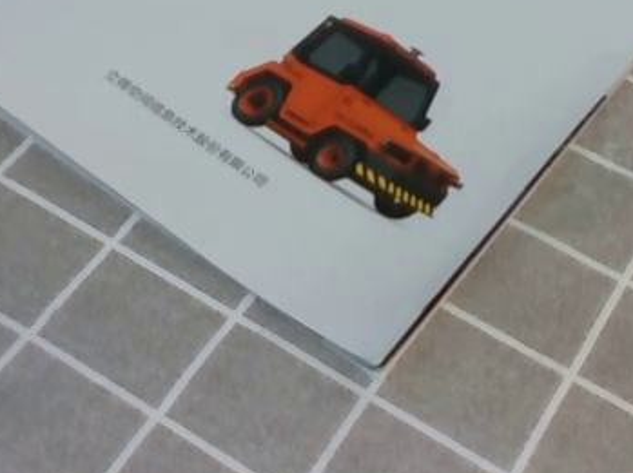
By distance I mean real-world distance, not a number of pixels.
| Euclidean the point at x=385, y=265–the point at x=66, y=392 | 0.10 m |
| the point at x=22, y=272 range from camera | 0.35 m |
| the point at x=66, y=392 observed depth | 0.33 m |
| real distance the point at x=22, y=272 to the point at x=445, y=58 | 0.16 m |
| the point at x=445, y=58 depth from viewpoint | 0.39 m |
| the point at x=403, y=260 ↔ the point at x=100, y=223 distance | 0.10 m |
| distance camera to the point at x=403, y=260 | 0.35 m |
